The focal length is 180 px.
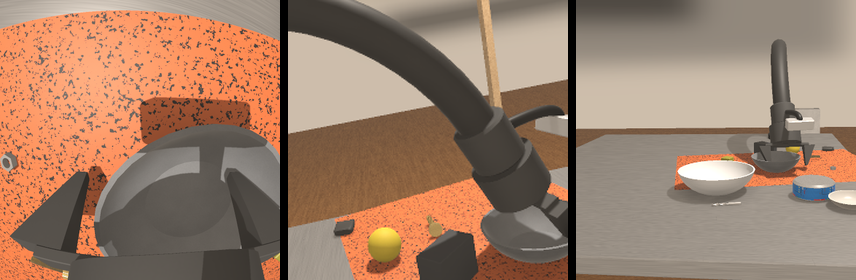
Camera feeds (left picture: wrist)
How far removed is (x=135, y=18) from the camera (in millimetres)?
100

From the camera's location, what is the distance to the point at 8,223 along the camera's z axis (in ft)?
0.45

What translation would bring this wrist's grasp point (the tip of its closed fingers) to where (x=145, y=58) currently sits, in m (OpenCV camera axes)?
(-0.009, -0.073, 0.000)

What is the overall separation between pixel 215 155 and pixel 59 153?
0.11 m

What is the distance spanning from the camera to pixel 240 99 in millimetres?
112

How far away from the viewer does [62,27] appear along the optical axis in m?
0.10

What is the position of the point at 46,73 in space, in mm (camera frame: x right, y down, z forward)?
(-64, -46, 108)

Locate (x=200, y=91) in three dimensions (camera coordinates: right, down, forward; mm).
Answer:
(39, -32, 111)

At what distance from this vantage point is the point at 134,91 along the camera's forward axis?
11.2cm

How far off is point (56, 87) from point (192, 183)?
114mm

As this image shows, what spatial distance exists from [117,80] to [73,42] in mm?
41

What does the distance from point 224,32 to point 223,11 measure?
0.02 m

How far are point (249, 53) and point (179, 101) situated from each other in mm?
66

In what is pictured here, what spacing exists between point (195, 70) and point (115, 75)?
2.00 inches

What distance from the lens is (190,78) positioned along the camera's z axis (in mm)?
109

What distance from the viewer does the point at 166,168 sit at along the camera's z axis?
11.7 cm

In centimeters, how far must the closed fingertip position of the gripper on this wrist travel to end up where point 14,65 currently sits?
13.2

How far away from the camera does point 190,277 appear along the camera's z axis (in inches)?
1.27

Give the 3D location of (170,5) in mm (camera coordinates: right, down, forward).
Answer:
(20, -90, 98)

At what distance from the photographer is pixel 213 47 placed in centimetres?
10.4
